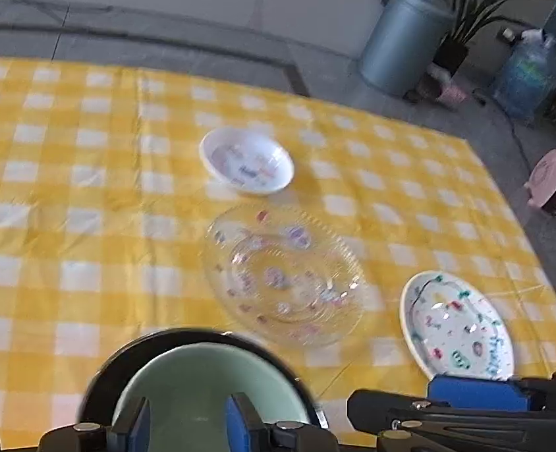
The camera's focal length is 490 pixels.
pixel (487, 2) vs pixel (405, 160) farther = pixel (487, 2)
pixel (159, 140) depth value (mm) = 494
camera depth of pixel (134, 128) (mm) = 495
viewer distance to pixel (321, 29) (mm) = 1805
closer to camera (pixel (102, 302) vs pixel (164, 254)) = pixel (102, 302)
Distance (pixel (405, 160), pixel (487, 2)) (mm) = 1636
